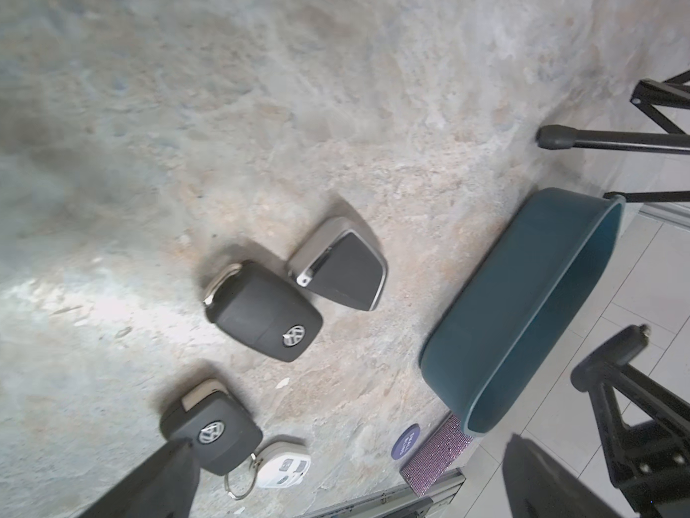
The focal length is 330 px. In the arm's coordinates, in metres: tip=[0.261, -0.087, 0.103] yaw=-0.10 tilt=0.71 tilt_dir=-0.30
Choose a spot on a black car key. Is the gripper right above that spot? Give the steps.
Black car key: pixel (254, 305)
Going straight down, the gripper lands at: (238, 305)
Offset right in the image ~ 0.007 m
Offset up in the image ~ -0.004 m
Image right, in the arm's axes = (cos(yaw), sin(yaw)) = (cos(-0.10), sin(-0.10)) = (0.995, -0.100)
Image up, in the arm's axes = (-sin(yaw), cos(yaw)) = (0.100, 0.995)
Move = offset right * image right + offset up * image up = 0.007 * (0.995, -0.100) + (-0.004) * (0.100, 0.995) = (0.007, -0.005) m
New position = tip + move = (0.261, -0.087) + (0.007, -0.005) = (0.268, -0.092) m
Distance to move = sqrt(0.007**2 + (-0.005)**2) = 0.009 m
Lined up (within 0.02 m)? 0.009 < 0.02, so yes
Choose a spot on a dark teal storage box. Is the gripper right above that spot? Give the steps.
Dark teal storage box: pixel (509, 316)
Going straight down, the gripper lands at: (238, 305)
Offset right in the image ~ 0.200 m
Offset up in the image ~ -0.097 m
Image right, in the arm's axes = (cos(yaw), sin(yaw)) = (cos(-0.10), sin(-0.10)) = (0.995, -0.100)
Image up, in the arm's axes = (-sin(yaw), cos(yaw)) = (0.100, 0.995)
Move = offset right * image right + offset up * image up = 0.200 * (0.995, -0.100) + (-0.097) * (0.100, 0.995) = (0.189, -0.117) m
New position = tip + move = (0.261, -0.087) + (0.189, -0.117) = (0.450, -0.204) m
Distance to move = sqrt(0.189**2 + (-0.117)**2) = 0.222 m
Lined up (within 0.02 m)? 0.222 >= 0.02, so no
